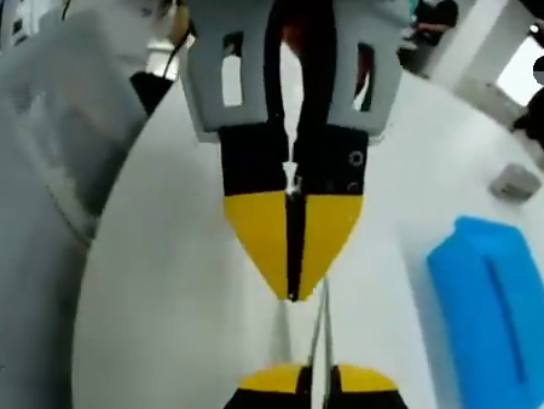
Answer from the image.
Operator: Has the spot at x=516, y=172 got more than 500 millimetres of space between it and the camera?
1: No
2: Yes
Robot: 1
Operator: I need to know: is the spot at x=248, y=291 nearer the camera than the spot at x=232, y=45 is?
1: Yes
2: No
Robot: 2
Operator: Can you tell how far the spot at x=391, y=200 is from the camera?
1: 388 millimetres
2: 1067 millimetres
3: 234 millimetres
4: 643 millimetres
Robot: 3
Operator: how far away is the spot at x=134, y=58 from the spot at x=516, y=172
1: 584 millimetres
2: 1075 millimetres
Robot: 2
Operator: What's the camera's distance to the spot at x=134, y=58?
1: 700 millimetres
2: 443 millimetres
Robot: 1
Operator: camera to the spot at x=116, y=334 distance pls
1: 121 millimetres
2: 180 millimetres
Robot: 1
